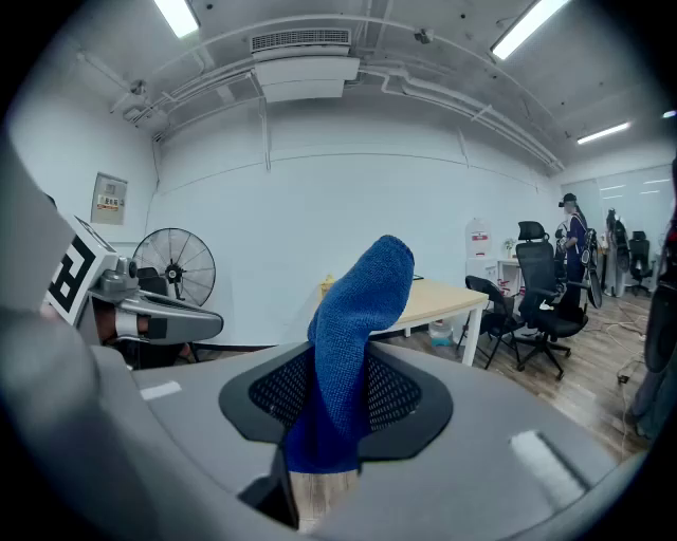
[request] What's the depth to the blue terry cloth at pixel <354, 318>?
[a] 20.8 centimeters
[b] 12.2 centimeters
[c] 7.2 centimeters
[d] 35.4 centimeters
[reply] c
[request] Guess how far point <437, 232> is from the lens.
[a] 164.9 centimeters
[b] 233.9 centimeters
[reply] a
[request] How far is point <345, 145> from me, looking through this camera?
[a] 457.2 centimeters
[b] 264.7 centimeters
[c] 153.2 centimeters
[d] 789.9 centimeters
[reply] c
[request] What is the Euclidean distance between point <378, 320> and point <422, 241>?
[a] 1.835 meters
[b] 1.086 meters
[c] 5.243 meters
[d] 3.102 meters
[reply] a
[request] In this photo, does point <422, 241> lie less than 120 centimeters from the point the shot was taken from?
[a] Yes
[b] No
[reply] b
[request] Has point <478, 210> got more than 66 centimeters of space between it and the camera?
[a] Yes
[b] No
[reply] a
